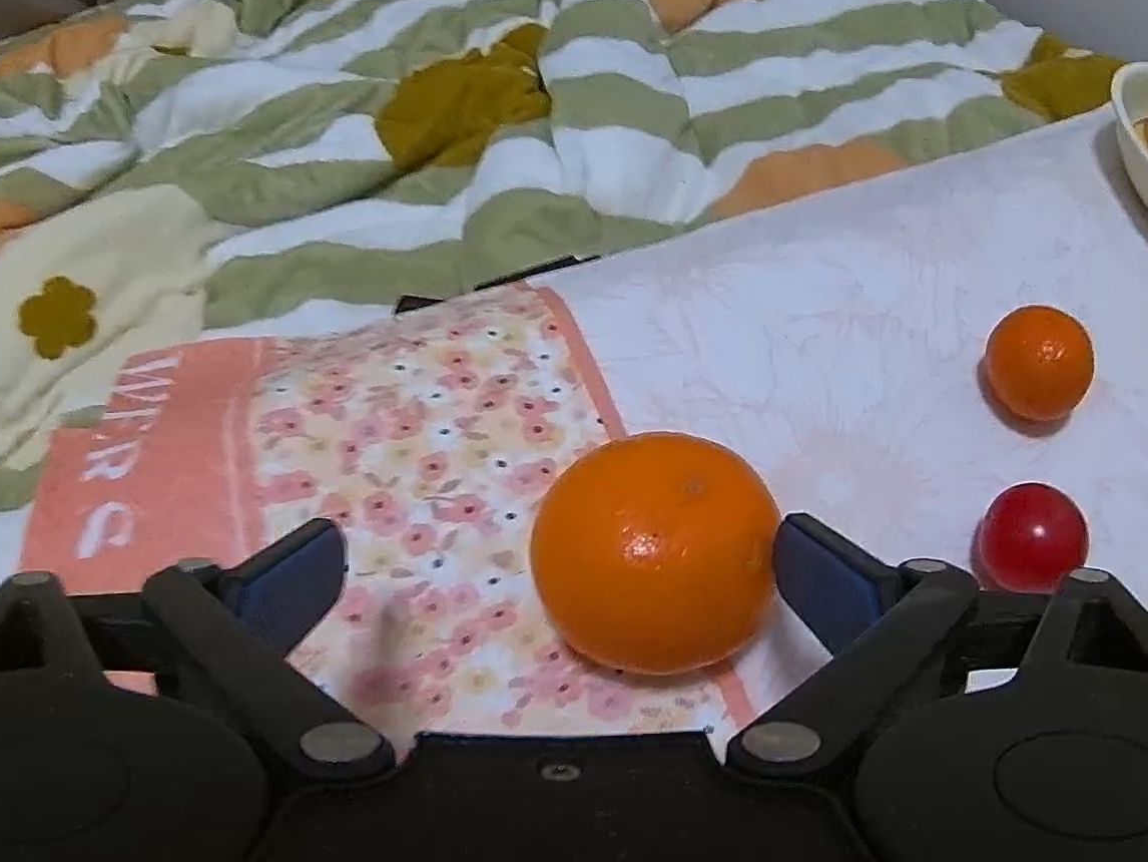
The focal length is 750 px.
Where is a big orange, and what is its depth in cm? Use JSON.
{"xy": [654, 534], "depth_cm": 15.2}
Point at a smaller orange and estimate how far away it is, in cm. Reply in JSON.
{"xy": [1039, 349], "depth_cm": 19.4}
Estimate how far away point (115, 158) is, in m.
0.625
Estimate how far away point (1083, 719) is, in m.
0.055
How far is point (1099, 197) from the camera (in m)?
0.279
